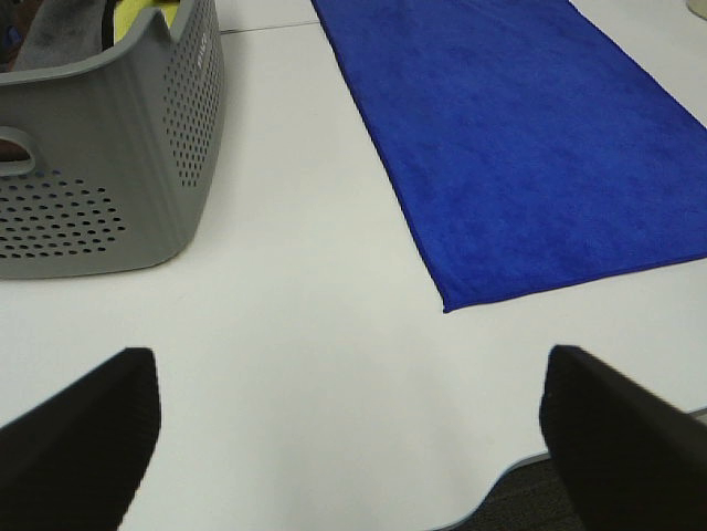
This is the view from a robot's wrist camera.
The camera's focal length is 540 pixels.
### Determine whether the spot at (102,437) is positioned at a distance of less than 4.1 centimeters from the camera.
no

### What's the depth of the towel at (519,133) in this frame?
56.3 centimeters from the camera.

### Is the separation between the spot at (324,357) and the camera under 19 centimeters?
no

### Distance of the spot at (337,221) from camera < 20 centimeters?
no

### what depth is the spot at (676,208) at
It's roughly 49.6 centimeters from the lens.

